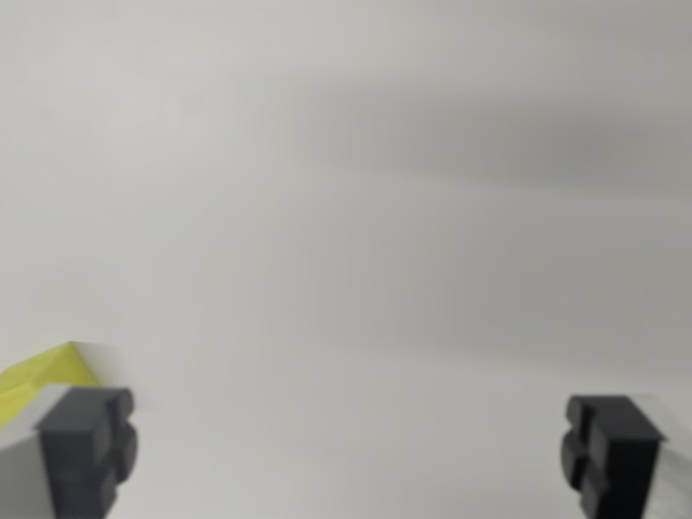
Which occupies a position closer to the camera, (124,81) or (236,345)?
(124,81)

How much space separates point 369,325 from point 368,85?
158 mm

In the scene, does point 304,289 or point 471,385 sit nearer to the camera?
point 304,289

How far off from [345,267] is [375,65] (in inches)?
5.02

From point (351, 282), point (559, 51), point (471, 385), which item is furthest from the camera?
point (471, 385)

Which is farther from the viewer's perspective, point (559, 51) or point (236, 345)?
point (236, 345)

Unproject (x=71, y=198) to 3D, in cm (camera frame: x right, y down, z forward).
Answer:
(-17.6, -3.9, 34.4)

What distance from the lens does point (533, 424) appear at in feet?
1.34

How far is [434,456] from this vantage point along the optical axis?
0.42m

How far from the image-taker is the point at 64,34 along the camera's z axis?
0.31 m

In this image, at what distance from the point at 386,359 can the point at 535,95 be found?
7.79 inches

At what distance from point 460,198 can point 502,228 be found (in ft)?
0.12

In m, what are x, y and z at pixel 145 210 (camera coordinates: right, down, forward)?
(-0.132, -0.032, 0.347)

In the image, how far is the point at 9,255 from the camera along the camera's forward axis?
0.36 meters

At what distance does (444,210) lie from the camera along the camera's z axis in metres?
0.35

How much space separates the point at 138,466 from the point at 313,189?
0.25 m

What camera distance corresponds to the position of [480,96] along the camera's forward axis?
1.079 ft

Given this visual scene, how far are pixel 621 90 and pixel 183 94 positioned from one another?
260 millimetres

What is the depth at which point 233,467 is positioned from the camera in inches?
16.34

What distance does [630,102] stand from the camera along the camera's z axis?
0.33m

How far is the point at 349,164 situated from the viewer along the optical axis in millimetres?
341

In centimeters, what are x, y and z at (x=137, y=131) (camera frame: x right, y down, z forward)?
(-13.0, -7.8, 33.1)

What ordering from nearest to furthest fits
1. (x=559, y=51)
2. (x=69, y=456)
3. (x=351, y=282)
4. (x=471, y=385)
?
(x=69, y=456) < (x=559, y=51) < (x=351, y=282) < (x=471, y=385)
